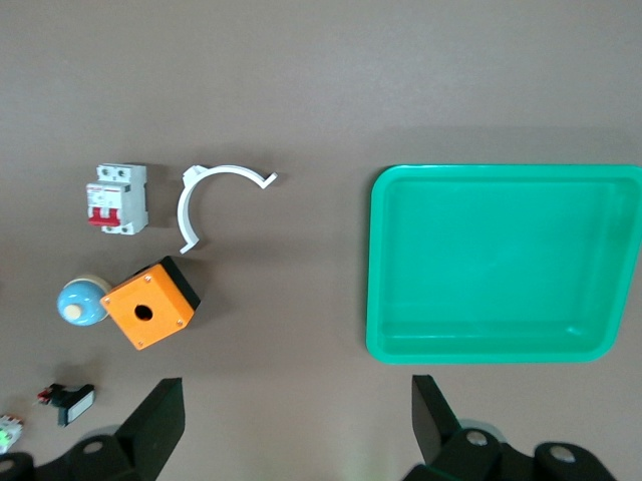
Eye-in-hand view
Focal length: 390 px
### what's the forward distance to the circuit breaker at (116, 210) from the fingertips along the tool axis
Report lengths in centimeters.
26.1 cm

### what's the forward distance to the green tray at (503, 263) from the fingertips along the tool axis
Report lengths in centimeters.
33.8 cm

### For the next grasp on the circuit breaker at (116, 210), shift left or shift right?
left

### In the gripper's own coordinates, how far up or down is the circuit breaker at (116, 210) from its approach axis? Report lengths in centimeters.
up: 6.4 cm

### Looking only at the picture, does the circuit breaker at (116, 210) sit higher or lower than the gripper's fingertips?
higher

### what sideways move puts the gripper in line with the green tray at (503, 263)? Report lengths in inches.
right: 9.7 in

